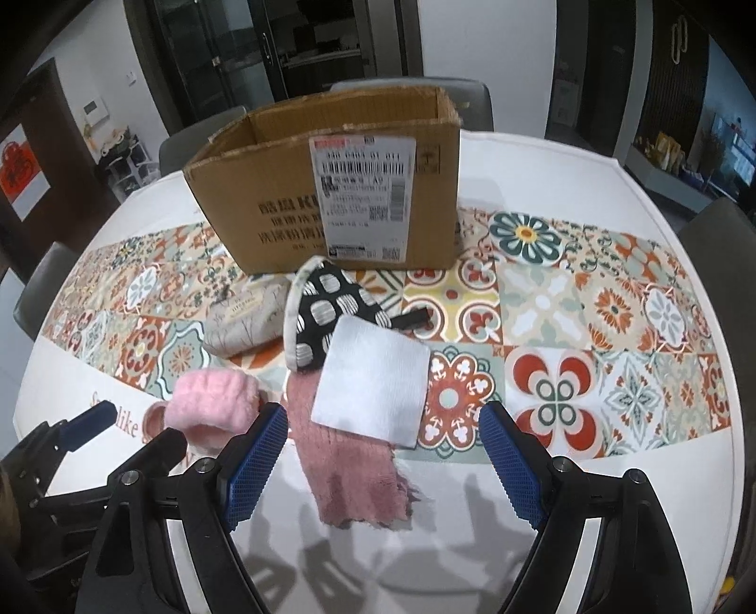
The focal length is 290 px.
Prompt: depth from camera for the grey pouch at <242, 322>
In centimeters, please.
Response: ~23.7 centimeters.

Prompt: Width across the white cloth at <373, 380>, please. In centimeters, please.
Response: ~7.6 centimeters.

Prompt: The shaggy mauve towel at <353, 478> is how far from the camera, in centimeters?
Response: ~17.2 centimeters.

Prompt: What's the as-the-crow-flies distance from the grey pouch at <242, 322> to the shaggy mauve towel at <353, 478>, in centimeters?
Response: ~16.0 centimeters.

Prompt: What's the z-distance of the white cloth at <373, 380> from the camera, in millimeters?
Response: ~199 millimeters.

